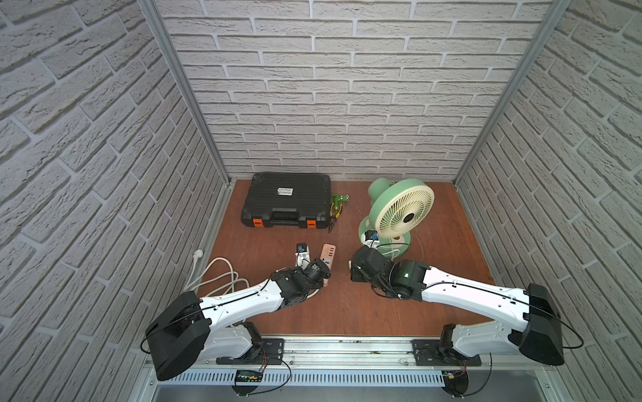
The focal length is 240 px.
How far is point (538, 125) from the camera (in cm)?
78.8
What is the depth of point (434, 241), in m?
1.017
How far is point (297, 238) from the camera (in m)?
1.008
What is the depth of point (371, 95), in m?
0.928
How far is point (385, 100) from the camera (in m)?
0.949
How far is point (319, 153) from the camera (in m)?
1.141
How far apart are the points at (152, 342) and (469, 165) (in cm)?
128.6
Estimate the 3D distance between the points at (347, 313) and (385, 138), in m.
0.734
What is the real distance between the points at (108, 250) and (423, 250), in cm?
100.6
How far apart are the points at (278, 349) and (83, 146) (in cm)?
72.5
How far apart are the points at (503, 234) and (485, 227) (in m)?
0.114
